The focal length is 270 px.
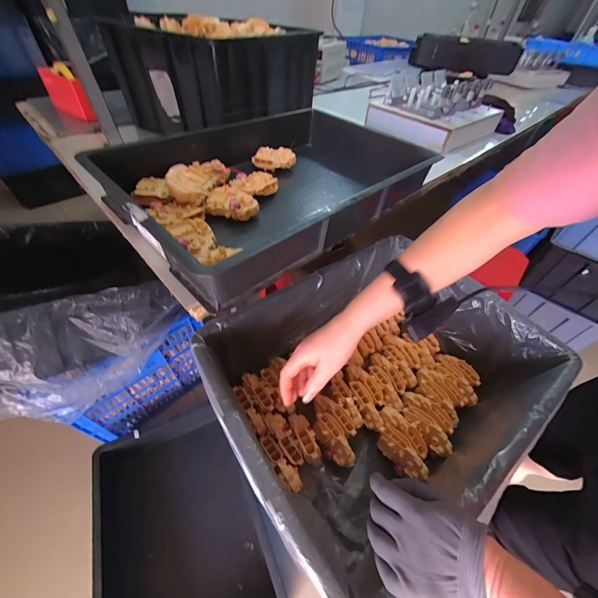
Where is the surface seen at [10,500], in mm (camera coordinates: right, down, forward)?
(-978, 681, 922)

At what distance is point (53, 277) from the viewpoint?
3.047 feet

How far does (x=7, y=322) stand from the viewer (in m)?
0.538

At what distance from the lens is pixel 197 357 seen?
1.387 feet

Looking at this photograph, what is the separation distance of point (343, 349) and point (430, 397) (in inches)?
13.22

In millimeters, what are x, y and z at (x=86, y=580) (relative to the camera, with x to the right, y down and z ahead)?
(-571, 754, 730)

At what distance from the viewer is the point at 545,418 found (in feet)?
1.262

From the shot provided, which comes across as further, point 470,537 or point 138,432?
point 138,432

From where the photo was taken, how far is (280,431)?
504mm

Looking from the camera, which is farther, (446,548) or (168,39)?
(168,39)

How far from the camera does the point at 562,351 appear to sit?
47.2 cm

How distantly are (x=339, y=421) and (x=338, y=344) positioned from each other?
0.845ft

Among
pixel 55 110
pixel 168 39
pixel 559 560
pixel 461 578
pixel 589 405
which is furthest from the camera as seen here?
pixel 55 110

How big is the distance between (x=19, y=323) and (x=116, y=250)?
52.7 cm

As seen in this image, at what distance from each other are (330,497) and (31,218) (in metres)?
2.582

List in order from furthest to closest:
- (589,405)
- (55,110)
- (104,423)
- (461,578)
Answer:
(55,110) → (104,423) → (589,405) → (461,578)

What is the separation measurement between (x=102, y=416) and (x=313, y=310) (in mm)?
755

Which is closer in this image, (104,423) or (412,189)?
(412,189)

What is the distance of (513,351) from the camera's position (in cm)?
52.5

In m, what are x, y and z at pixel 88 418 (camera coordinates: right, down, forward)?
(-0.625, 0.353, 0.808)

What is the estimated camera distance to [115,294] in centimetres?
67.2

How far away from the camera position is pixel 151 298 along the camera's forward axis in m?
0.721

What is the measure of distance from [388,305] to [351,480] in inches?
13.92
